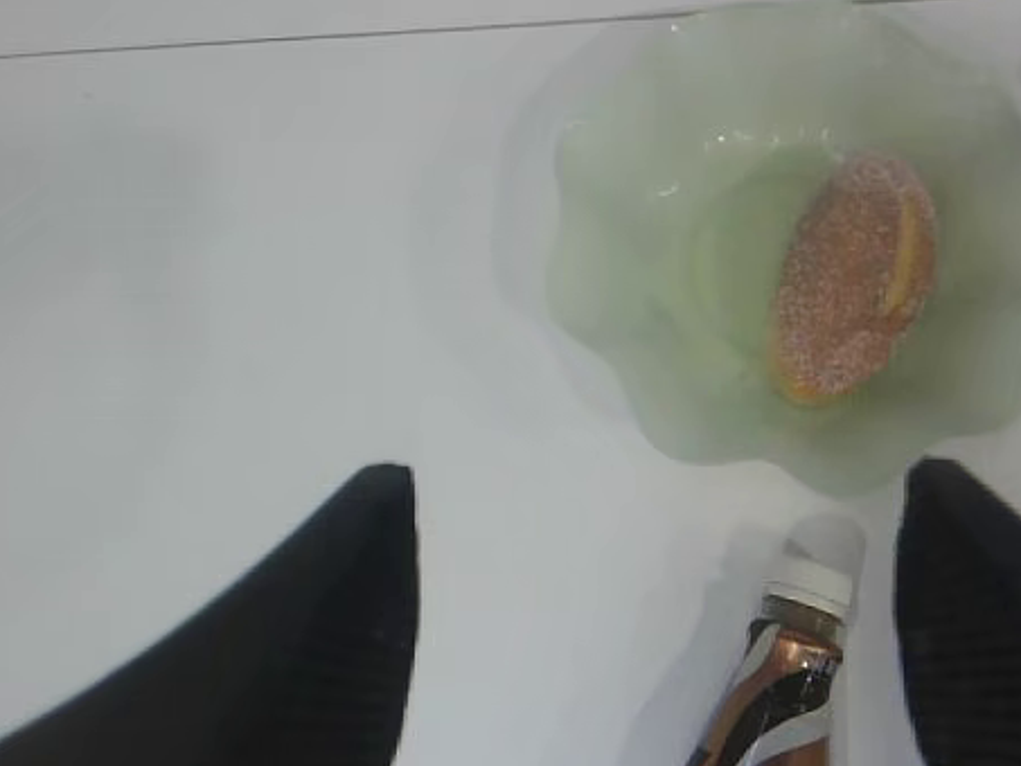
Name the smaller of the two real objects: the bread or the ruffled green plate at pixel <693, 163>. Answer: The bread
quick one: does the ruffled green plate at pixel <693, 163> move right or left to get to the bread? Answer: Right
